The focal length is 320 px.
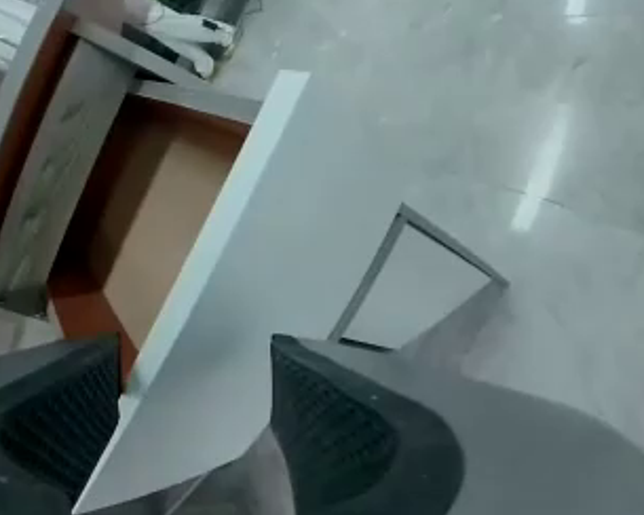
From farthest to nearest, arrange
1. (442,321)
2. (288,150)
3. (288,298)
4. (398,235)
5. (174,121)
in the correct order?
(442,321), (398,235), (174,121), (288,298), (288,150)

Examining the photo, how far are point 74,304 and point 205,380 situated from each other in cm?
17.1

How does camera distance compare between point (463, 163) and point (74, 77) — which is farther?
point (463, 163)

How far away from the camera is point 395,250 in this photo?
37.0 centimetres

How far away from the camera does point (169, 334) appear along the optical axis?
0.288 feet

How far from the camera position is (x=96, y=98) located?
15.1cm

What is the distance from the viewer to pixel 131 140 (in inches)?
9.56

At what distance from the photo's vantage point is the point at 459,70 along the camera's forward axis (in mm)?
732

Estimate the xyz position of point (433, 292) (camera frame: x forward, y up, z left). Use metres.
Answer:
(0.483, -0.050, -0.157)

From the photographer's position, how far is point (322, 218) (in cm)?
12.2

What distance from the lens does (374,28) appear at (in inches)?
38.88

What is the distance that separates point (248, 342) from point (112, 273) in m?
0.191

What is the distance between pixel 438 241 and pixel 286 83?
1.160ft

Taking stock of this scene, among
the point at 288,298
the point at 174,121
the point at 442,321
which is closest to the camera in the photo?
the point at 288,298

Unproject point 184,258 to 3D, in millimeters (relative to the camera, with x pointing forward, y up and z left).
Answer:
(204, -3, 90)

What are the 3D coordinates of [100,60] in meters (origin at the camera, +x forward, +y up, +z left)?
(0.137, 0.122, 0.130)

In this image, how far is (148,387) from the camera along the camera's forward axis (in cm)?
9.6

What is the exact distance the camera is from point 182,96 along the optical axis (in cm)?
14.5

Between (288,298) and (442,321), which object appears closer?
(288,298)

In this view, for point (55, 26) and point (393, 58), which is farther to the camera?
point (393, 58)

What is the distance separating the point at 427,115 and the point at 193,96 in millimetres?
769

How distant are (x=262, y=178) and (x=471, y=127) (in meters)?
0.749

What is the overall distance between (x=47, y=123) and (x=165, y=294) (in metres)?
0.143
